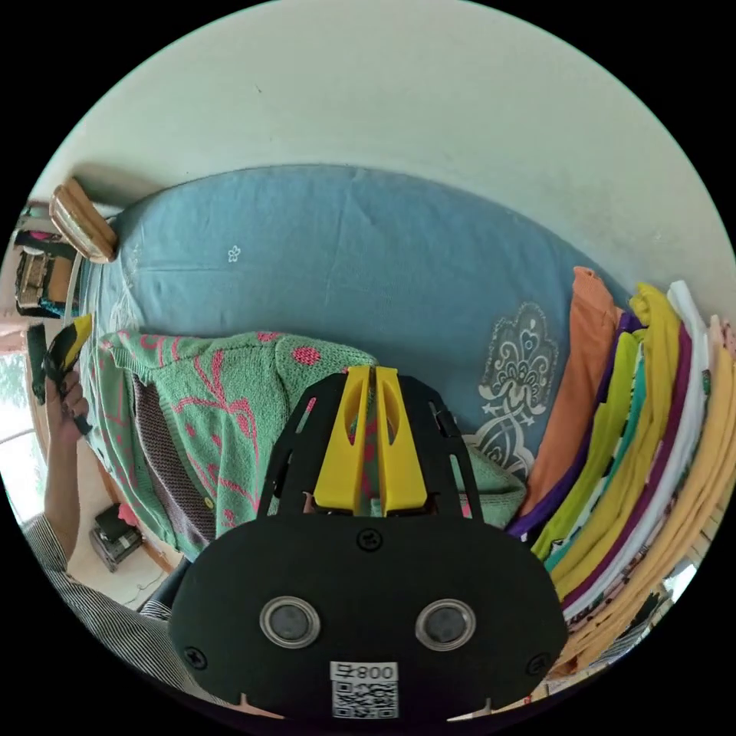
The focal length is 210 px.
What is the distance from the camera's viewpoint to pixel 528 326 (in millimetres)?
218

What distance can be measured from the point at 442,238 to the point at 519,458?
0.297 metres

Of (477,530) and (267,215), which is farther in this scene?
(267,215)

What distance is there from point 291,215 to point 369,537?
1.029ft

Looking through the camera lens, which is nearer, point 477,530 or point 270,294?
point 477,530

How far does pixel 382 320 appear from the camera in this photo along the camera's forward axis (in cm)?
23.0

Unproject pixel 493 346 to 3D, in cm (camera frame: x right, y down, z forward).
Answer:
(14.4, -3.0, 22.5)

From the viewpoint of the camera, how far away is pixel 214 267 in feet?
0.780

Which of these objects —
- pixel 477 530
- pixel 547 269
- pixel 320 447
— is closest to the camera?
pixel 477 530

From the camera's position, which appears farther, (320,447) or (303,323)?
(303,323)

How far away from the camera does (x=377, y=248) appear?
219mm

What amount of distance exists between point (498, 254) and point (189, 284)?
1.434ft

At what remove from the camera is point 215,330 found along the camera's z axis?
0.810 ft

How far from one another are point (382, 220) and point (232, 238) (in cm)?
20.8

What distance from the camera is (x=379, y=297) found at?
227 millimetres

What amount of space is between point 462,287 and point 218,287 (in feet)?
1.047

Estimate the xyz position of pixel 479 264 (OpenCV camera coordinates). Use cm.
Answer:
(12.8, -12.7, 21.3)

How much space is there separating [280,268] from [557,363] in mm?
378

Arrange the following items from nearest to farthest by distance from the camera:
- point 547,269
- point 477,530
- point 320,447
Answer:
point 477,530
point 320,447
point 547,269

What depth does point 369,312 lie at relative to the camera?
0.230m

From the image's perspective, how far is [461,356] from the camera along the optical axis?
229 mm

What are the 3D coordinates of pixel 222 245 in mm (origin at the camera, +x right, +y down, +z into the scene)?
(-211, -182, 232)

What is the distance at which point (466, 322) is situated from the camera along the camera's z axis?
224 millimetres
